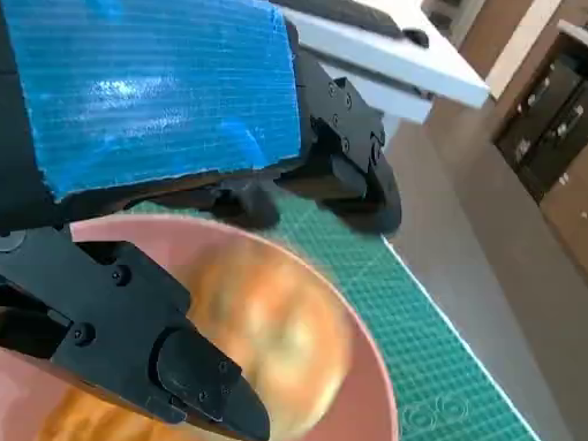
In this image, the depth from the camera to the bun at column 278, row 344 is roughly 148 millimeters.
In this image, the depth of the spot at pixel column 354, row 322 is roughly 248 millimeters.
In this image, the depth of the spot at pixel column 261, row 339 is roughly 146 millimeters.
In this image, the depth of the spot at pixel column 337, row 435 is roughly 222 millimeters.
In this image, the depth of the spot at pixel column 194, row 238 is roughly 254 millimeters.
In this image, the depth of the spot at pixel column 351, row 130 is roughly 116 millimeters.
